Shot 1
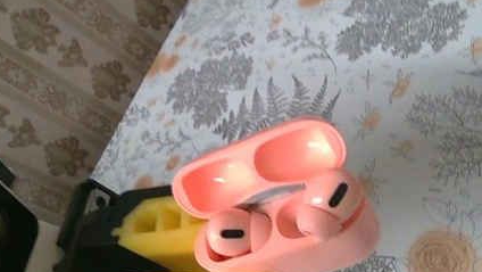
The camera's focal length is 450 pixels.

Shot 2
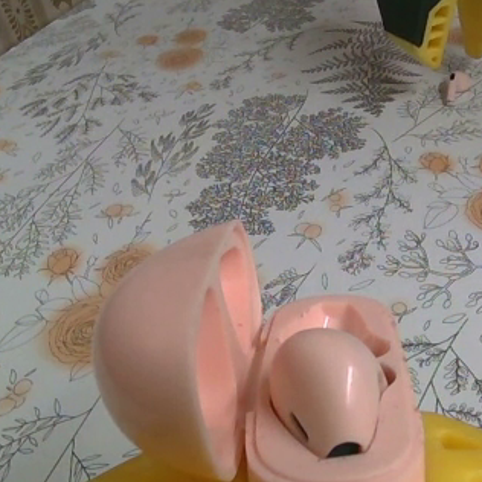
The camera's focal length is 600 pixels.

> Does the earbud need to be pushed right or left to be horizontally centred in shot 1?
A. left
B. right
A
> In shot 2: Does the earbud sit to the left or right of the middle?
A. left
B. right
B
